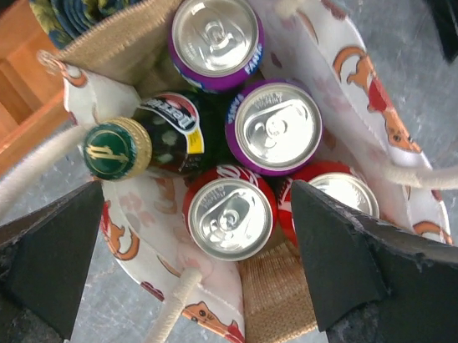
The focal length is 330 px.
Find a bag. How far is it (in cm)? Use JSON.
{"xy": [253, 301], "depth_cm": 20.6}
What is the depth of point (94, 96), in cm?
19.3
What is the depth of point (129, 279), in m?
0.33
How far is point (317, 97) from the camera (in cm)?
22.1
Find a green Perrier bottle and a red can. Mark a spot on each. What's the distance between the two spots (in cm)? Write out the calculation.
Green Perrier bottle: at (173, 136), depth ≈ 19.3 cm
Red can: at (229, 211), depth ≈ 20.5 cm
Difference across the image ≈ 5.8 cm
Depth difference = 20.5 - 19.3 = 1.2 cm
Total distance = sqrt(difference across the image^2 + depth difference^2) = sqrt(5.8^2 + 1.2^2) = 5.9 cm
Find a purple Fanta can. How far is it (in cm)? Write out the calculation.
Location: (216, 37)
Opposite edges: (184, 1), (246, 78)
Apparent size = sqrt((246 - 184)^2 + (78 - 1)^2) = 99 px
True size ≈ 6.2 cm
Distance from the camera = focal length * true size / apparent size = 330 * 6.2 / 99 = 20.7 cm
